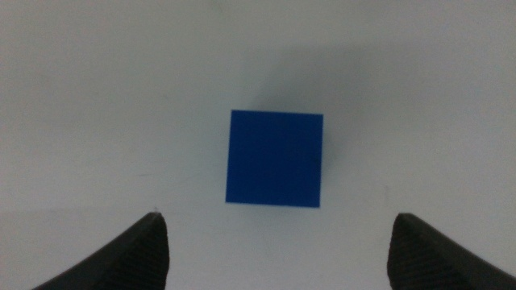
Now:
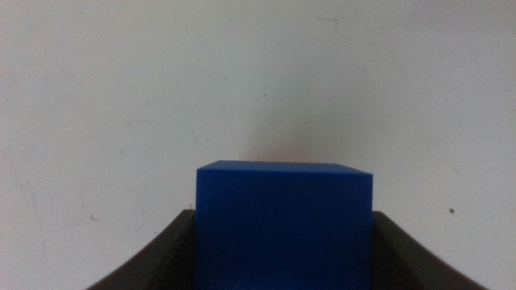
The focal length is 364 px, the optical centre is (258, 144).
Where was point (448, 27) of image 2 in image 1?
[60, 155]
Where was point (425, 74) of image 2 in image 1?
[36, 212]
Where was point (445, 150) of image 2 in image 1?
out of view
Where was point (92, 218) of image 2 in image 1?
out of view
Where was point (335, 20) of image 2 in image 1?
out of view
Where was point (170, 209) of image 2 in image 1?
out of view
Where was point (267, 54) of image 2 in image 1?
out of view
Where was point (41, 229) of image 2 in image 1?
out of view
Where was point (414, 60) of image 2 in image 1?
[24, 197]
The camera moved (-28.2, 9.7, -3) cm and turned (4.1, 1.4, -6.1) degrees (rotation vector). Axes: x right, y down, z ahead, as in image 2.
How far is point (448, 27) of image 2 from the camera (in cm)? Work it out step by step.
Match in image 1: (60, 155)
Lens distortion: small
With the camera's turn undone = (60, 155) rotated by (-4.1, -1.4, 6.1) degrees = (46, 159)
Parallax in x = 46 − 448 = -402 px
Pixels from centre = 46 − 258 = -212 px
Depth = (focal length × move right − pixels from centre × move ahead) / parallax = (364 × (-28.2) − (-212) × (-3)) / (-402) = (-10264.8 − 636) / (-402) = -10900.8 / (-402) = 27.1 cm
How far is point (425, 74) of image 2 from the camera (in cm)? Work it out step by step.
Match in image 1: (36, 212)
Lens distortion: small
With the camera's turn undone = (36, 212) rotated by (-4.1, -1.4, 6.1) degrees = (13, 215)
Parallax in x = 13 − 425 = -412 px
Pixels from centre = 13 − 258 = -245 px
Depth = (focal length × move right − pixels from centre × move ahead) / parallax = (364 × (-28.2) − (-245) × (-3)) / (-412) = (-10264.8 − 735) / (-412) = -10999.8 / (-412) = 26.7 cm
